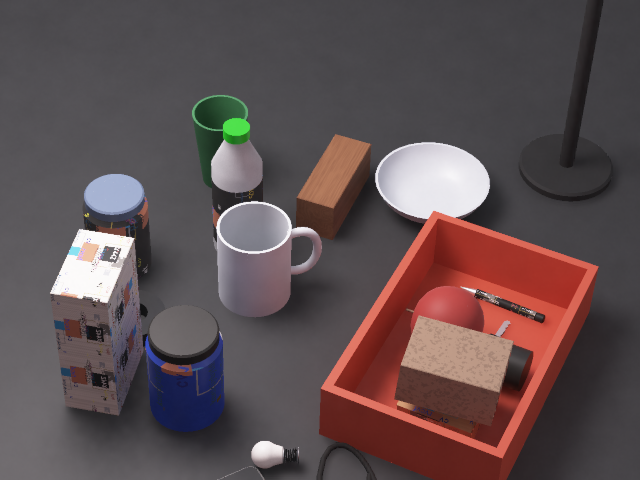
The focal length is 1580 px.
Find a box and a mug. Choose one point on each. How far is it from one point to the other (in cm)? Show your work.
Box: pixel (453, 370), depth ≈ 161.0 cm
Mug: pixel (259, 271), depth ≈ 174.4 cm
Difference in the image plane ≈ 22.6 cm
Depth difference = 174.4 - 161.0 = 13.4 cm
Total distance = √(difference in the image plane² + depth difference²) = √(22.6² + 13.4²) = 26.3 cm
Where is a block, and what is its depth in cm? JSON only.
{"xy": [333, 186], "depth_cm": 187.6}
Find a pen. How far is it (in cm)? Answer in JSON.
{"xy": [506, 304], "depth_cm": 180.2}
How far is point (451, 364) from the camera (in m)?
1.617
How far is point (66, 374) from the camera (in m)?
1.657
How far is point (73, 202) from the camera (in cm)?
192.4
